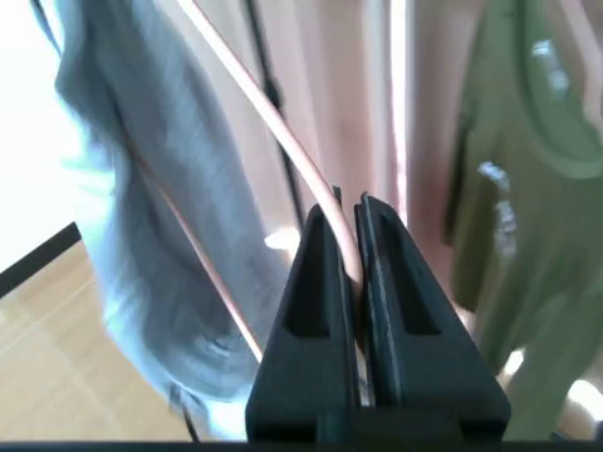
### How far is the point at (88, 362) from where the picture was taken? Measure in m. A rough figure will do.
About 1.4 metres

### How far is the point at (13, 355) from where the picture was taken? Measure in m. A rough figure will do.
About 1.5 metres

### How far is the point at (538, 48) from where the picture was taken? Measure in m. A rough figure will do.
About 0.4 metres

### How far is the point at (101, 367) from where the picture was taken? Measure in m. A rough figure will do.
About 1.4 metres

### How far is the point at (558, 19) from where the picture was taken? Measure in m. A rough figure will do.
About 0.3 metres

### How far is the point at (20, 354) from where the picture was taken? Measure in m. A rough figure will do.
About 1.5 metres

### Depth estimate for the point at (559, 24), please. Measure in m. A rough figure will do.
About 0.3 metres

